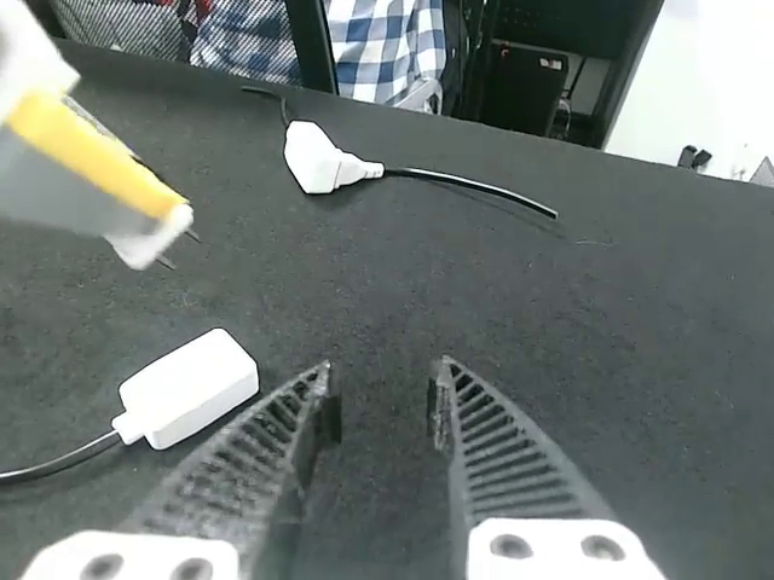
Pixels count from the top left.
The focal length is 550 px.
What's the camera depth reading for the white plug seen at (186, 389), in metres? 0.217 m.
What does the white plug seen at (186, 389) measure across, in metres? 0.034 m.
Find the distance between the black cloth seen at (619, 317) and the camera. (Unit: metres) 0.277 m.
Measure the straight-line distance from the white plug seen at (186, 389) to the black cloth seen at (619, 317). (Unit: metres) 0.207 m.
